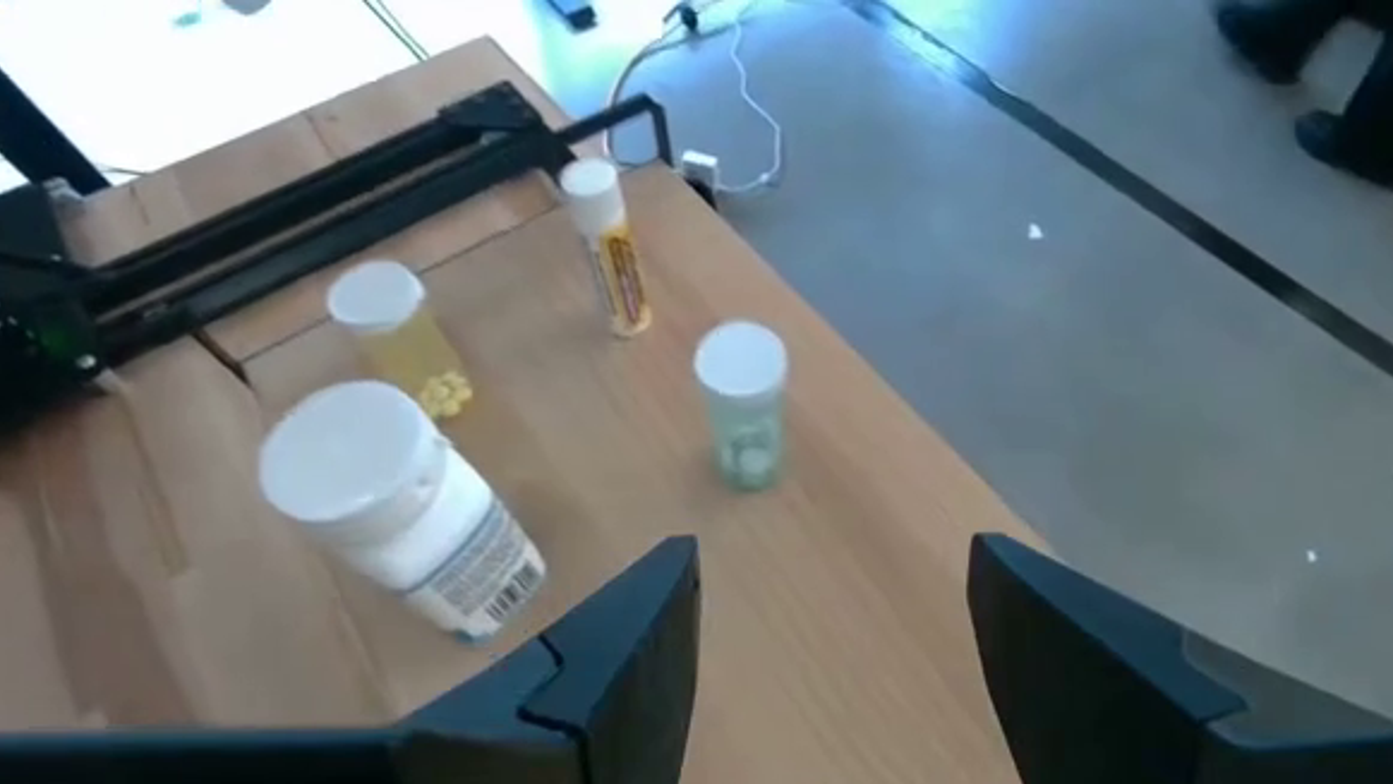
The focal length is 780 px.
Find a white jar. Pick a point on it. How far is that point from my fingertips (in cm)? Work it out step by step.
Where the fingertips would meet: pixel (847, 565), depth ≈ 10.9 cm
White jar: pixel (365, 475), depth ≈ 18.1 cm
Forward = object depth - fingertip depth = 18.1 - 10.9 = 7.2 cm
Right of the fingertips ≈ -10.6 cm
Down from the fingertips ≈ -0.9 cm
Straight-line distance = sqrt(forward^2 + right^2 + down^2) = sqrt(7.2^2 + (-10.6)^2 + (-0.9)^2) = 12.8 cm
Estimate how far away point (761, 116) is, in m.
1.930
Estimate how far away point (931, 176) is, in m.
1.801
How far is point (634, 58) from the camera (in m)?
2.063
